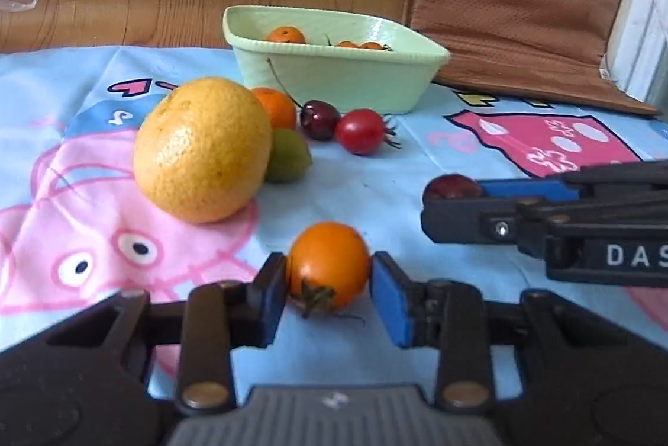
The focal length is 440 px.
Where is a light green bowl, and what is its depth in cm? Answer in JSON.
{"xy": [381, 80], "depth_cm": 31.6}
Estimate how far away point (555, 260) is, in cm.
11.8
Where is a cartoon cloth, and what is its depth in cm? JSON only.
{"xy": [0, 211], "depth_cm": 17.3}
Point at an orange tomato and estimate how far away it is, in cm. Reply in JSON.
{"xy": [329, 259], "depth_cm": 14.0}
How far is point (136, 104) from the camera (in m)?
0.296
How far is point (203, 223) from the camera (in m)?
0.196
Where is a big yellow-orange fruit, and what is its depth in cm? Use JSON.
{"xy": [204, 144], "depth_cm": 17.3}
